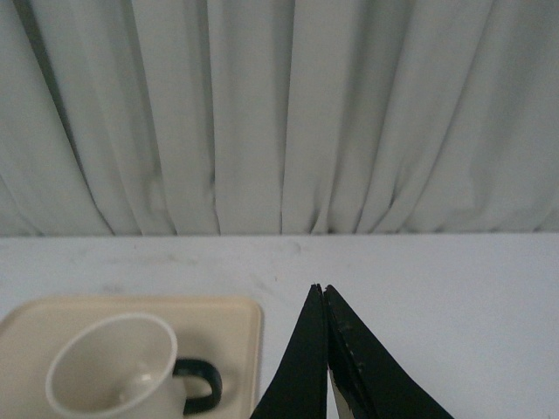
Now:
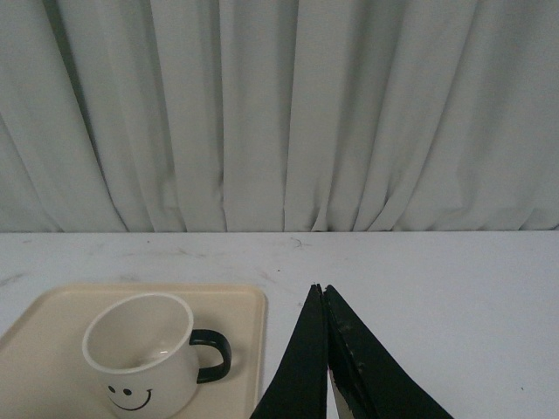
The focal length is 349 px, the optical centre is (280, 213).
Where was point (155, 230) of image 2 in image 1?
[142, 233]
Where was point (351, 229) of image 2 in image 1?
[354, 231]
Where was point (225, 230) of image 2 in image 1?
[218, 232]
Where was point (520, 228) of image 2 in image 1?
[535, 230]
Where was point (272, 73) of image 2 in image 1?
[267, 62]
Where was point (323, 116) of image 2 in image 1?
[325, 110]
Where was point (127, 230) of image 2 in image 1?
[112, 233]
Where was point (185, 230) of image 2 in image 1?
[175, 233]
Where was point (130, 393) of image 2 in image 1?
out of view
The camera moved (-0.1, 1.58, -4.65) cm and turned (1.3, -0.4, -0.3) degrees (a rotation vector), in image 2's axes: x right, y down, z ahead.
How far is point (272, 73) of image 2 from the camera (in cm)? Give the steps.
Same point in image 1: (267, 62)
Lens distortion: small
Corrected for the turn = (267, 62) rotated by (-1.3, 0.4, 0.3) degrees = (270, 71)
Disparity in x = 270 - 272 = -2 px, too small to triangulate
Depth ~ 46.3 cm
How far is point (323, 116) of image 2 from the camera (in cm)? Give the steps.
Same point in image 1: (325, 110)
Lens distortion: small
Corrected for the turn = (325, 110) rotated by (-1.3, 0.4, 0.3) degrees = (328, 119)
Disparity in x = 328 - 323 = 5 px, too small to triangulate
Depth ~ 48.6 cm
